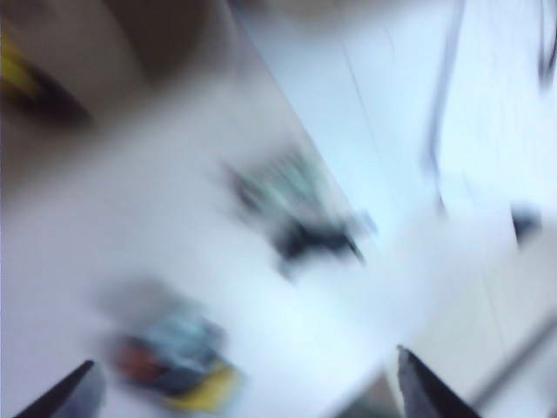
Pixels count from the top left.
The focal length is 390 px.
From the lens, point (394, 29) is about 278 mm away.
Of point (353, 292) and point (207, 282), nearest the camera position is point (207, 282).
The camera sees point (375, 384) at a depth of 288 mm.
The depth at point (210, 252) is 215 mm.
Relative to the camera, point (332, 284) is deeper than point (59, 344) by 82 mm.
